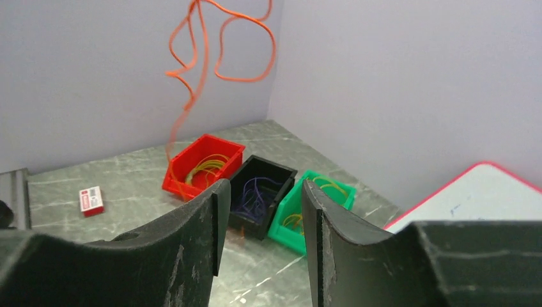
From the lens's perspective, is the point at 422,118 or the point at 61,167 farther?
the point at 61,167

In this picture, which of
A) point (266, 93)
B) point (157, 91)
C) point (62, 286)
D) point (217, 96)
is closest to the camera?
point (62, 286)

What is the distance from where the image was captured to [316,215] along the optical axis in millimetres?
95

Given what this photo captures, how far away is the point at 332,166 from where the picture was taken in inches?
32.04

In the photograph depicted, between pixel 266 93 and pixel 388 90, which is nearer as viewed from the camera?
pixel 388 90

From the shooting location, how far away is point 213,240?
0.111 metres

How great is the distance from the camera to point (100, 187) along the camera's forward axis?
0.626m

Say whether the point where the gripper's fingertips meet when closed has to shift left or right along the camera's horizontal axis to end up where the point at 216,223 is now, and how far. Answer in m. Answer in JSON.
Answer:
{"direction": "left", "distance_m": 0.019}

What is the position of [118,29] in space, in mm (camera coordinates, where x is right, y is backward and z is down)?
(-354, -617, -276)

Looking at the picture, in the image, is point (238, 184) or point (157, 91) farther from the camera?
point (157, 91)

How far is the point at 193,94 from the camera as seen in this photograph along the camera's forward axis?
0.811 meters

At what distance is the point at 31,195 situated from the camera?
58.2 centimetres

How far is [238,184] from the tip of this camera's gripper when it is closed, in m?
0.471

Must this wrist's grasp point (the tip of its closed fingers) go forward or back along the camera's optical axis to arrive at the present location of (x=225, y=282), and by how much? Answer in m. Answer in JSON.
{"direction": "forward", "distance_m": 0.325}

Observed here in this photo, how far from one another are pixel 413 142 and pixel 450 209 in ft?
0.593

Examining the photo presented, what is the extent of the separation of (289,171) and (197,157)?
24.2cm

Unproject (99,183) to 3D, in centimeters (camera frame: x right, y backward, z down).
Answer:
(-40.8, -63.5, 7.2)

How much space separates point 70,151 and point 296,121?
637 mm

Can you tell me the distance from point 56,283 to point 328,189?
61.5 cm

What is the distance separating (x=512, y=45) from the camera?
46.7 cm

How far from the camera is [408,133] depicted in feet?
2.107

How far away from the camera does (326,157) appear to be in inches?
33.59

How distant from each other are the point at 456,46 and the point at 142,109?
741 millimetres

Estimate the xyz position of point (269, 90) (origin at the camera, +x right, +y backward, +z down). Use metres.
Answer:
(-0.024, -0.992, -0.220)

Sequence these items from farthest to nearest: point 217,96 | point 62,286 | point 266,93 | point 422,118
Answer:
point 266,93 > point 217,96 > point 422,118 > point 62,286

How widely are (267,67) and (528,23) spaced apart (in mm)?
661

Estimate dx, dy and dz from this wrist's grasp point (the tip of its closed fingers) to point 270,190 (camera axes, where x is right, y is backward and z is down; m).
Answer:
(-0.007, -0.495, 0.070)
